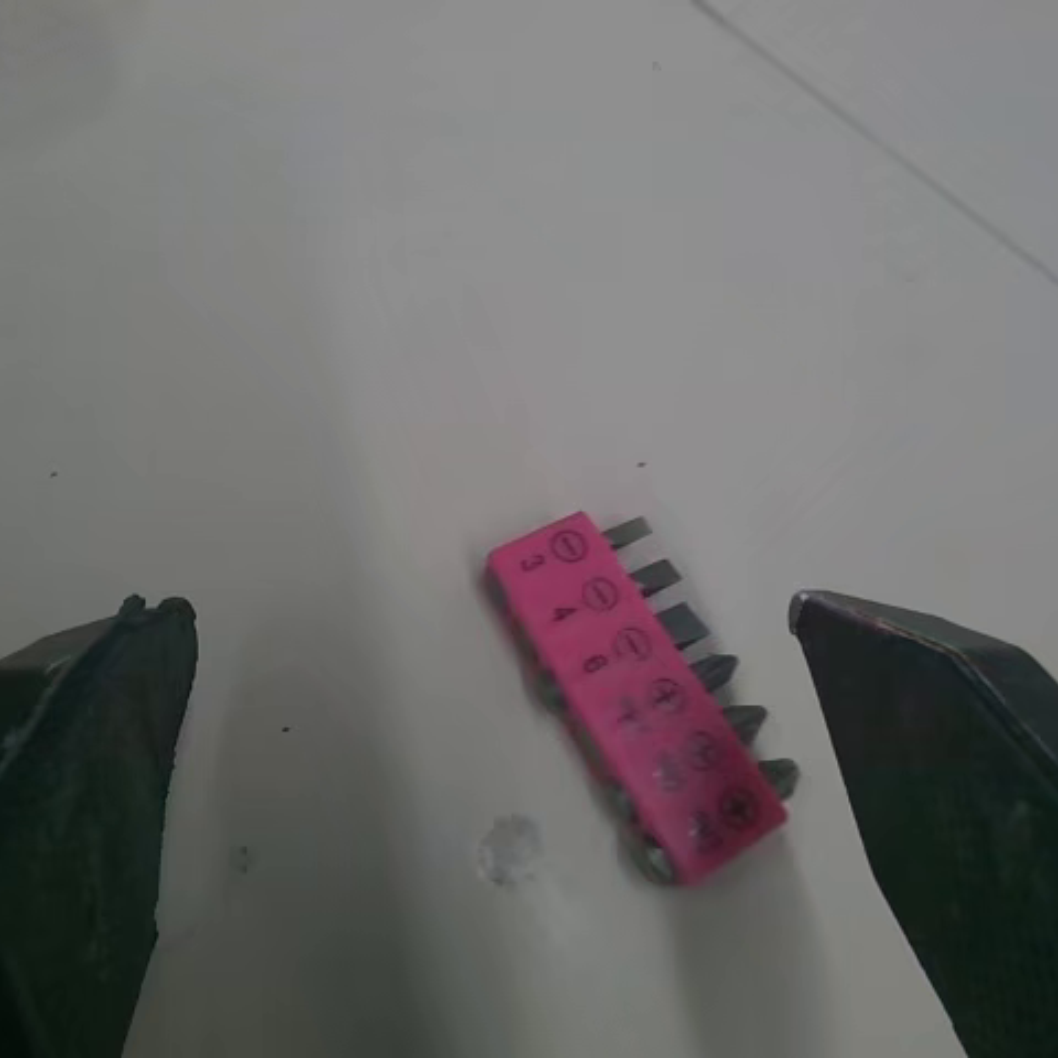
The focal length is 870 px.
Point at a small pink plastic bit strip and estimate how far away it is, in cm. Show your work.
Pixel: (693, 799)
Endpoints: (551, 525), (739, 851)
Apparent size = √((739 - 551)² + (851 - 525)²) = 376 px
Real size ≈ 4.6 cm
Depth = focal length · real size / apparent size = 870 · 4.6 / 376 = 10.6 cm
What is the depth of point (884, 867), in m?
0.080
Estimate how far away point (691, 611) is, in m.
0.117
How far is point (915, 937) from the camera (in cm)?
7.5
